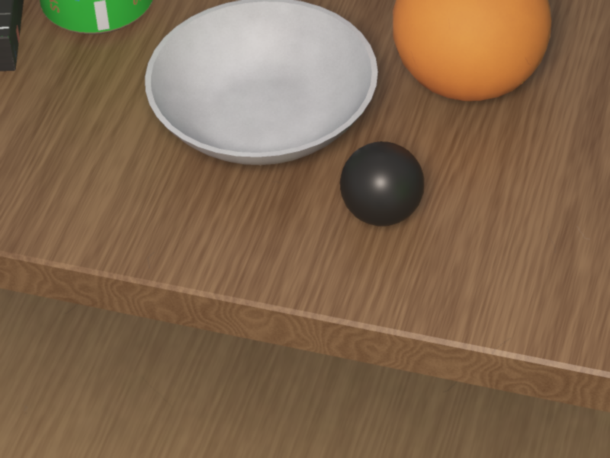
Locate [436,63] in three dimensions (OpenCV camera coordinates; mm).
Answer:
(68, -86, 1016)

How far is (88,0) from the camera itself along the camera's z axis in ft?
3.561

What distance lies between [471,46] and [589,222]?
108 millimetres

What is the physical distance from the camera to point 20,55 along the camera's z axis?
110.0cm

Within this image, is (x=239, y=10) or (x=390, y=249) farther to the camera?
(x=239, y=10)

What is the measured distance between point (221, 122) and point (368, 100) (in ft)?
0.280

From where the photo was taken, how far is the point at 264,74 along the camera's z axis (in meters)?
1.075

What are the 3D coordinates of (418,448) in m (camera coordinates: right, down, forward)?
(0.100, 0.192, 1.714)

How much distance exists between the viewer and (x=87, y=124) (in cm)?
106.0

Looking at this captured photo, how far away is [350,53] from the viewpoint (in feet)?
3.462

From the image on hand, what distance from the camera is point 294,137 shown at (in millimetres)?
1040

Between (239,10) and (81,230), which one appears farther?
(239,10)

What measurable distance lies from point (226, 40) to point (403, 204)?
0.537ft

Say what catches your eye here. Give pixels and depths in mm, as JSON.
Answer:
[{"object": "bowl", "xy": [261, 80], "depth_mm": 1072}]

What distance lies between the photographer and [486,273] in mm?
975

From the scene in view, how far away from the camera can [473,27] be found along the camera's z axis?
1.003 metres

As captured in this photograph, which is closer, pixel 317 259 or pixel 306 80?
pixel 317 259

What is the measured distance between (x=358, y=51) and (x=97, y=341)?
81.7cm
